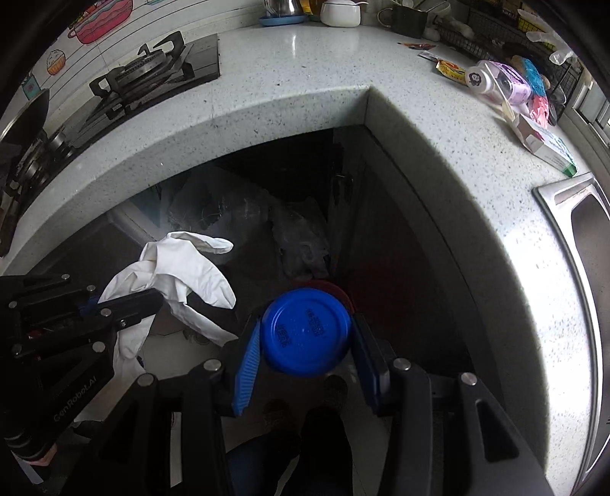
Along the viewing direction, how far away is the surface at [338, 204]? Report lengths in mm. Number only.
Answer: 420
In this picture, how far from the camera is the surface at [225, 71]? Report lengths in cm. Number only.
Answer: 19.9
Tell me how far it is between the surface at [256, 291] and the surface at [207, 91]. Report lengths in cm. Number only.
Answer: 62.5
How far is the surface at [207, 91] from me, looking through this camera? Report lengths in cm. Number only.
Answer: 17.7
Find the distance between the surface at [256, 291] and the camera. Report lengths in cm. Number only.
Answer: 73.5
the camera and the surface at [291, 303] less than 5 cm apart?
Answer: No
